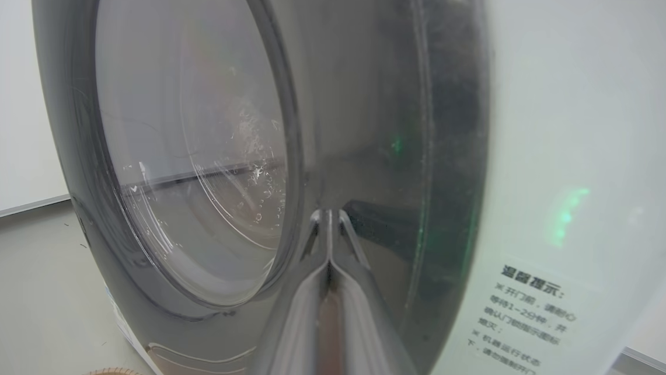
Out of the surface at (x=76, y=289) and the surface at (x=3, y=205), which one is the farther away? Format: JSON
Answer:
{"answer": "surface at (x=3, y=205)"}
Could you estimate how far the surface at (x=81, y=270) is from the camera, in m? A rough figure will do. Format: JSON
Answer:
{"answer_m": 0.68}
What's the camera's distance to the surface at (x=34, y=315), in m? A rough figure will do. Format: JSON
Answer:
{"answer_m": 0.52}
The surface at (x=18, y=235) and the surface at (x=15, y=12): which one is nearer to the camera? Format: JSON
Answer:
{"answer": "surface at (x=15, y=12)"}
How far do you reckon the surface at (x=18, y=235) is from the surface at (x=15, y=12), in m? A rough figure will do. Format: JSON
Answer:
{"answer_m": 0.62}
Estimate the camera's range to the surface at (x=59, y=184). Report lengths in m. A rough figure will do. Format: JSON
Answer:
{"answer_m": 0.81}
